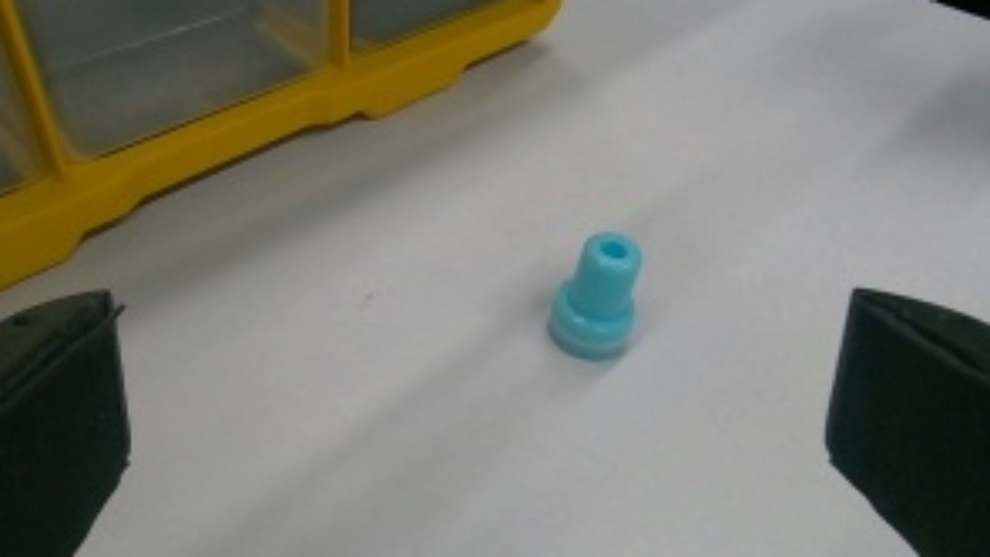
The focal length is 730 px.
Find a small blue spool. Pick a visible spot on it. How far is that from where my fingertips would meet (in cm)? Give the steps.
Where the fingertips would meet: pixel (462, 320), depth ≈ 11.4 cm
Small blue spool: pixel (595, 310), depth ≈ 22.4 cm
Forward = object depth − fingertip depth = 22.4 − 11.4 = 11.0 cm
Right of the fingertips ≈ 5.1 cm
Down from the fingertips ≈ 0.4 cm
Total distance = √(forward² + right² + down²) = √(11.0² + 5.1² + 0.4²) = 12.1 cm
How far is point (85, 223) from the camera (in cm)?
24.8
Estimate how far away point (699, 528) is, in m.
0.20
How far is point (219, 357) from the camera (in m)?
0.23
